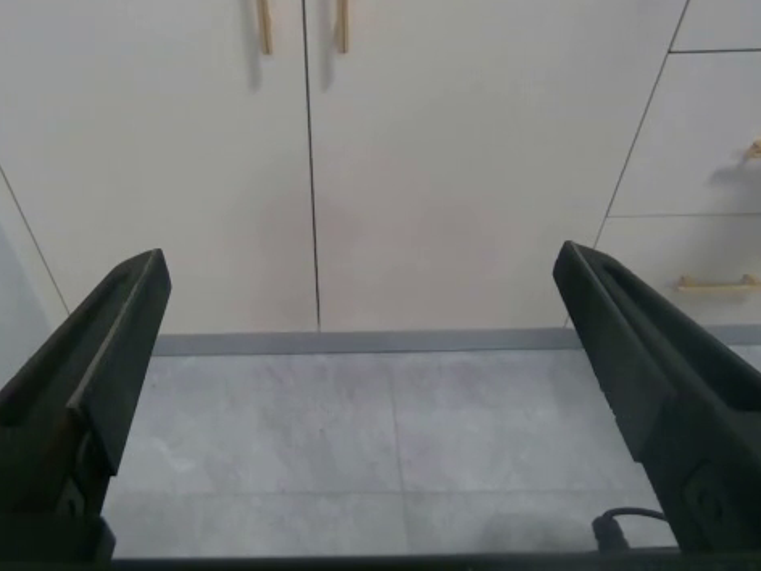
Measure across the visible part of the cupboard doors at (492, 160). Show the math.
Actual span ~ 41.9 cm
Endpoints: (313, 160), (626, 160)
Span in pixels = 626 - 313 = 313 px
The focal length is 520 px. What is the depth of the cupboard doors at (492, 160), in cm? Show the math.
Distance from the camera = focal length * actual span / span in pixels = 520 * 41.9 / 313 = 69.6 cm
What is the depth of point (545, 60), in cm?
60.3
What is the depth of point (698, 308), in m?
0.90
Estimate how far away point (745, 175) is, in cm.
71.9
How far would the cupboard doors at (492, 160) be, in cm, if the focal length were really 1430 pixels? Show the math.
Distance from the camera = focal length * actual span / span in pixels = 1430 * 41.9 / 313 = 191.4 cm
